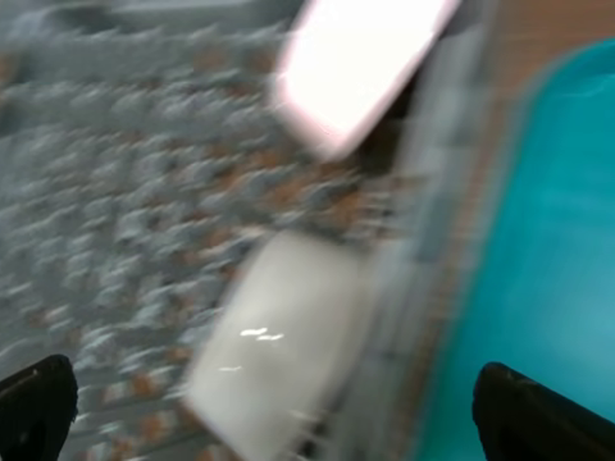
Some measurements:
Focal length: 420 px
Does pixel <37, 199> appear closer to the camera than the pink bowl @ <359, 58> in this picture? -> No.
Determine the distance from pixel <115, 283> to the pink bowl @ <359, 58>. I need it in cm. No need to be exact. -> 29
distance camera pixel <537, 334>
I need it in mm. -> 243
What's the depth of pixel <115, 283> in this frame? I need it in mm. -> 359
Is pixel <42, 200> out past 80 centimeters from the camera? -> No.
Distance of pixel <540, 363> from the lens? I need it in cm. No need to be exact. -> 24
